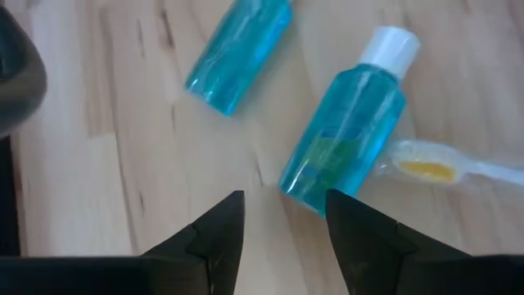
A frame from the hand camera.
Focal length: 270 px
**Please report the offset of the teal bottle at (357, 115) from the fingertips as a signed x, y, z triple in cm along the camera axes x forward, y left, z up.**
(0.8, -3.1, 3.4)

